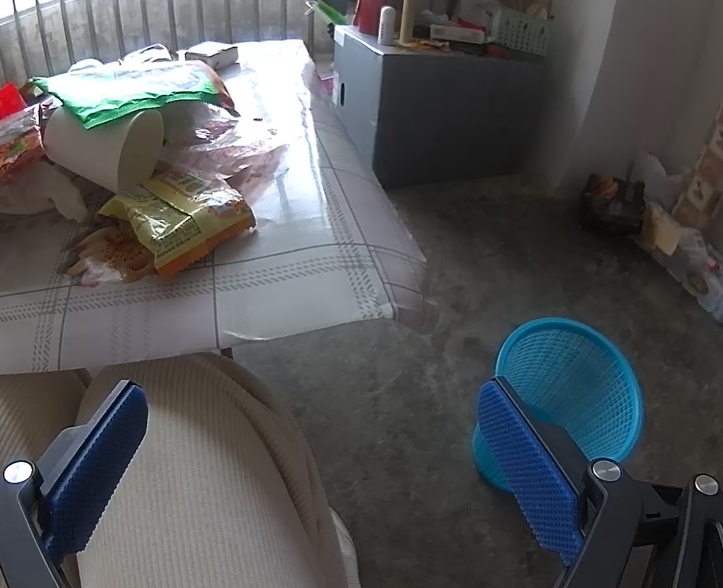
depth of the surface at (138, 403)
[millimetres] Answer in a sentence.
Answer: The camera is 96 millimetres from the surface at (138, 403).
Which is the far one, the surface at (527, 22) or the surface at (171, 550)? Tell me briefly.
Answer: the surface at (527, 22)
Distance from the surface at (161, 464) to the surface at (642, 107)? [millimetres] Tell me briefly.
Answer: Straight line: 1557 millimetres.
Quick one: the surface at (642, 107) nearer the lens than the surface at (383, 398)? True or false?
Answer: false
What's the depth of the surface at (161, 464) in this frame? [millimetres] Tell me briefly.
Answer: Maybe 177 millimetres.
